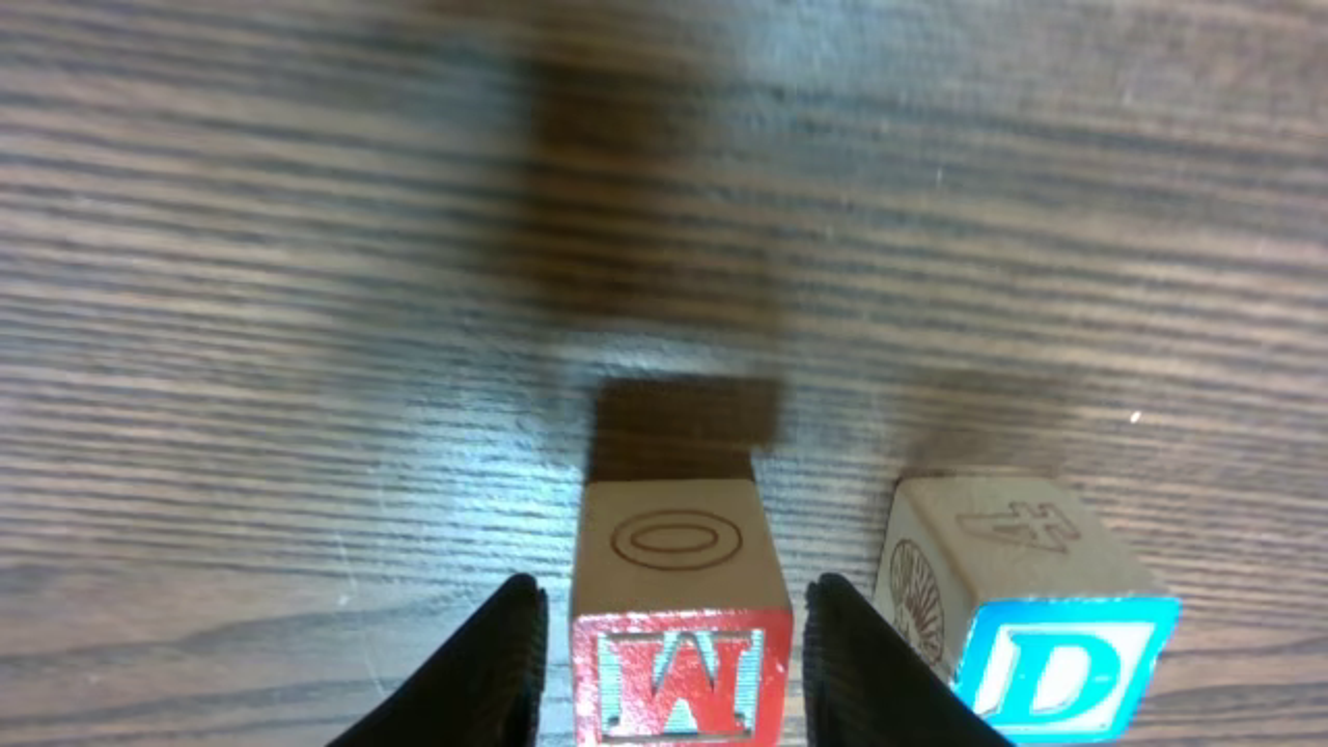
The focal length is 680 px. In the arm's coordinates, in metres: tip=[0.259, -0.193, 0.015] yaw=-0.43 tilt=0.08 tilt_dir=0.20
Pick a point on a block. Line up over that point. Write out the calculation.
Block: at (679, 592)
Where the gripper would land: (659, 613)
Error right in the image: about 0.003 m
Error up in the image: about 0.006 m
Image right, in the arm's axes = (cos(yaw), sin(yaw)) = (cos(-0.43), sin(-0.43)) = (0.909, -0.417)
Image up, in the arm's axes = (-sin(yaw), cos(yaw)) = (0.417, 0.909)
Move = error right * image right + error up * image up = 0.003 * (0.909, -0.417) + 0.006 * (0.417, 0.909) = (0.005, 0.004) m
Goal = tip + move = (0.259, -0.193) + (0.005, 0.004) = (0.264, -0.189) m
Length of the move = sqrt(0.005^2 + 0.004^2) = 0.006 m
Lined up to begin with (within 0.02 m)? 0.006 < 0.02, so yes
